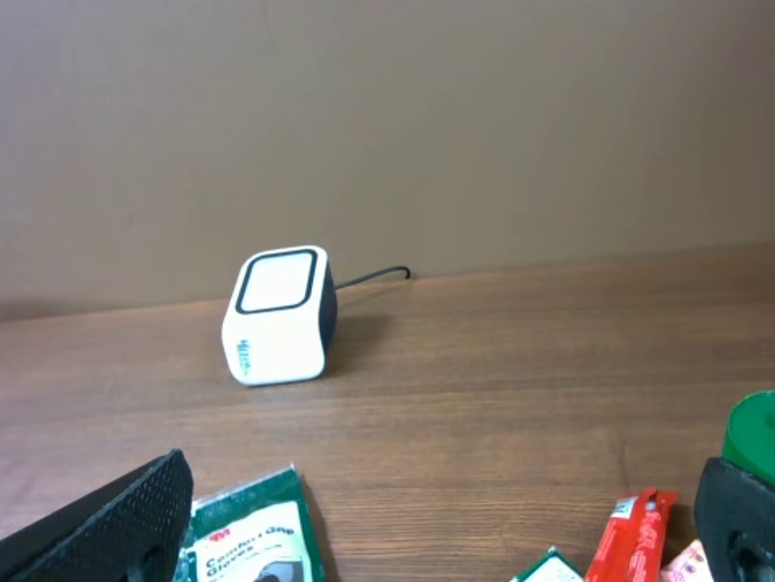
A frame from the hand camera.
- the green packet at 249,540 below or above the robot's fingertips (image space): Below.
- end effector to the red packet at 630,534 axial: 11.4 cm.
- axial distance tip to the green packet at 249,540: 13.5 cm.
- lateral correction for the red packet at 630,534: Right.
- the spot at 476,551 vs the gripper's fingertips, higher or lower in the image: Lower.
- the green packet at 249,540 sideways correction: 11.0 cm left.
